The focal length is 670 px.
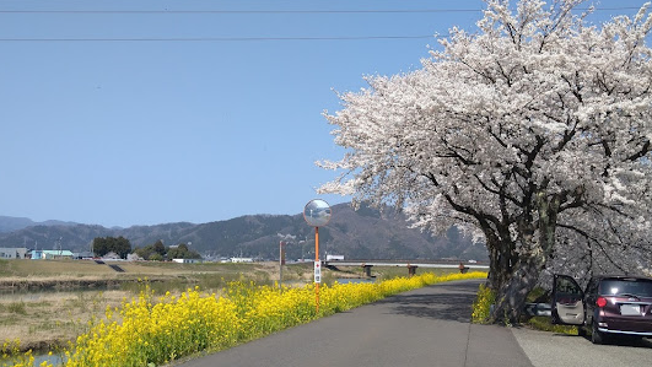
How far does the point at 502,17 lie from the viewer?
19975 mm

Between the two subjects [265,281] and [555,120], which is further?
[265,281]

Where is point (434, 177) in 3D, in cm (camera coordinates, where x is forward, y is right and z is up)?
(2185, 349, 20)

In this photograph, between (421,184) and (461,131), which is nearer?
(461,131)

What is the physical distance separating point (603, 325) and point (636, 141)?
5.40 m

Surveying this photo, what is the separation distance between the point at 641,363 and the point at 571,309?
5.01 metres

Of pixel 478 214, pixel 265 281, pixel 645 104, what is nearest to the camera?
pixel 645 104

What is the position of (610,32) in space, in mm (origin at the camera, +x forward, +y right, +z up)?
(18852, 7906, 4197)

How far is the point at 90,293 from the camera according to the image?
149 feet

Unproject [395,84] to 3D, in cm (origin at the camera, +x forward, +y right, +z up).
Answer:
(2797, 290, 413)

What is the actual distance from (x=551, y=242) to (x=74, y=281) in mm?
53802

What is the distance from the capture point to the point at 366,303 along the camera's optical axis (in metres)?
26.3

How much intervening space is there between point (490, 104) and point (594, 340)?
6.18 m

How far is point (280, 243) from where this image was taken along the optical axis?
20886mm

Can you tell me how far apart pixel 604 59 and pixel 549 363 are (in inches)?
366

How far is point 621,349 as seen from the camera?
1513 centimetres

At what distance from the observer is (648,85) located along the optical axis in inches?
689

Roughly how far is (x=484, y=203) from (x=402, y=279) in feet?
51.1

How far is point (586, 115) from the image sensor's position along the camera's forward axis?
1636 cm

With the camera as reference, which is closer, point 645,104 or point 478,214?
point 645,104

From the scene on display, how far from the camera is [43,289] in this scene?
53932mm

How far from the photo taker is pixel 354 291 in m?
25.4

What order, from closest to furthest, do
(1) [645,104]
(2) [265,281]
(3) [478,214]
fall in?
(1) [645,104] < (3) [478,214] < (2) [265,281]
